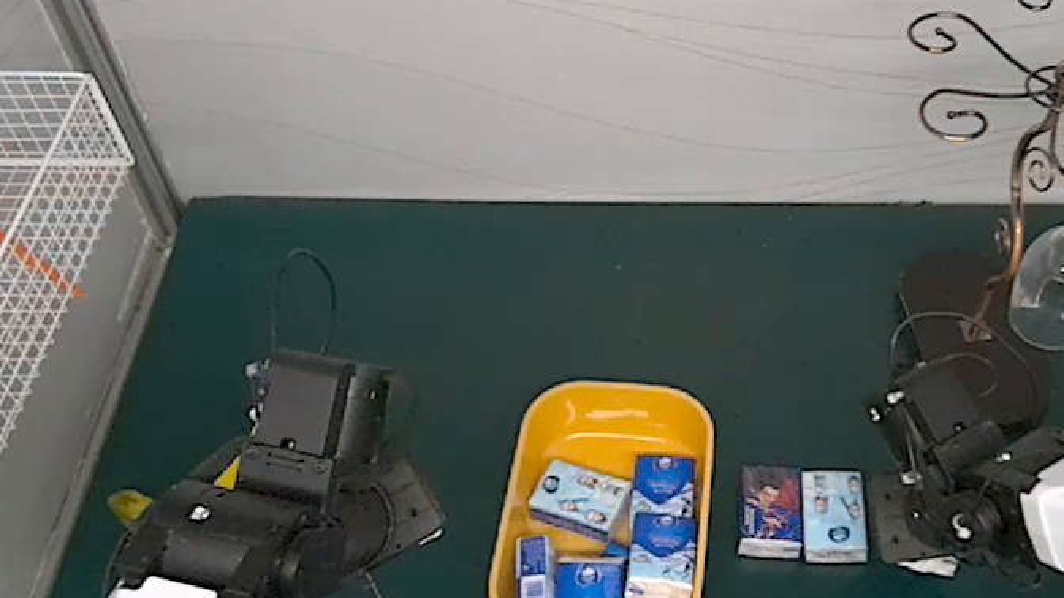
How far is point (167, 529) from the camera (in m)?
0.533
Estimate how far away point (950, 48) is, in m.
0.904
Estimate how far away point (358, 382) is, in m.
0.614
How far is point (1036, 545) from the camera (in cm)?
67.2
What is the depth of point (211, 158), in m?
1.207
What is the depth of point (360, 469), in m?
0.619
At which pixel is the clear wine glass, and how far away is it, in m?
(1063, 287), 0.907 m
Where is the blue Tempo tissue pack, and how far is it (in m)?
(588, 594), 0.894 m
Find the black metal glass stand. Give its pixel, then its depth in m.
(955, 309), 1.115 m
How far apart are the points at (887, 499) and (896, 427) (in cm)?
11.2
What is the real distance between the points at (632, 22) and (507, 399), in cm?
38.0
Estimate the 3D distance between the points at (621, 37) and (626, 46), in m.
0.010
